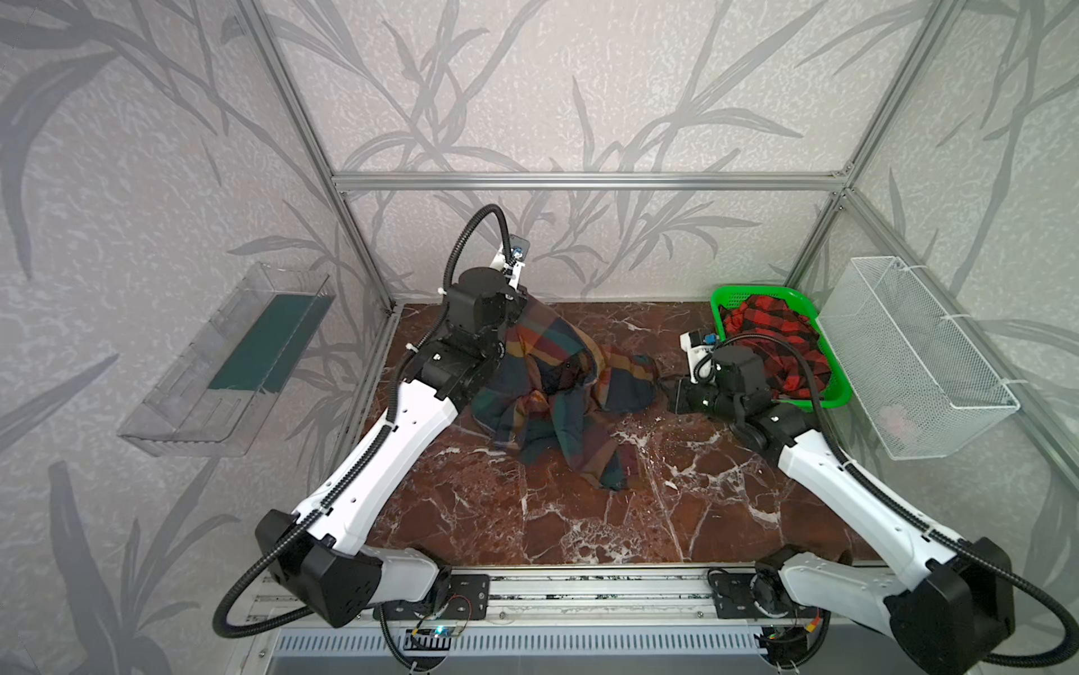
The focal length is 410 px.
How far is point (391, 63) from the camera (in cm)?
80.4
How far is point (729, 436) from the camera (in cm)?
97.5
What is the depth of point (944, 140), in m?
0.752
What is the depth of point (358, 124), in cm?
88.5
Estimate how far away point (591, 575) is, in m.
0.795
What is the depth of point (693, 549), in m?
0.816
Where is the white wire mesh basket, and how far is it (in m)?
(908, 386), 0.807 m
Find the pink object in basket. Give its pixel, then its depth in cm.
(894, 419), 75.6 cm
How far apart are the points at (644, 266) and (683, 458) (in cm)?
55.2
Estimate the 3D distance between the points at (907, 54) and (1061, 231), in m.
0.446
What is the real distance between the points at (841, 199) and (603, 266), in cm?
60.3
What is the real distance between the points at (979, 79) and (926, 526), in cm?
74.5
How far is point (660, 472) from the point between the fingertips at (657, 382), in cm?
23.7
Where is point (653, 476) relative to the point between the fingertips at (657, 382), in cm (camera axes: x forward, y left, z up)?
10.2, -1.3, -21.8
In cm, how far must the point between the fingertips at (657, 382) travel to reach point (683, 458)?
24.6
